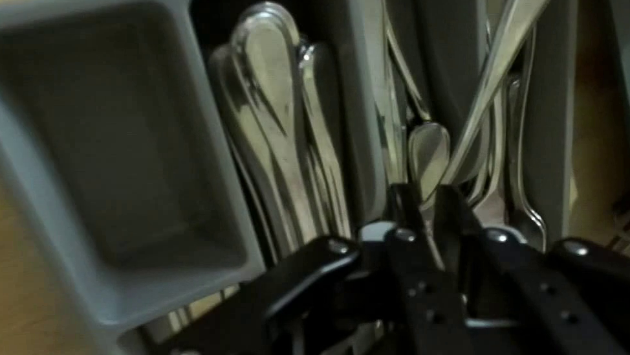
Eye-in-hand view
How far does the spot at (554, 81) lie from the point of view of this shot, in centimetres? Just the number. 25.0
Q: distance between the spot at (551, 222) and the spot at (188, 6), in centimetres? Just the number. 24.9
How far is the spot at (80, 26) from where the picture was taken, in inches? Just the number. 6.6
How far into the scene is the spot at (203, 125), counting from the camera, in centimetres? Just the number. 17.9
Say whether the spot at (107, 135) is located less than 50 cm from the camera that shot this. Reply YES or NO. YES
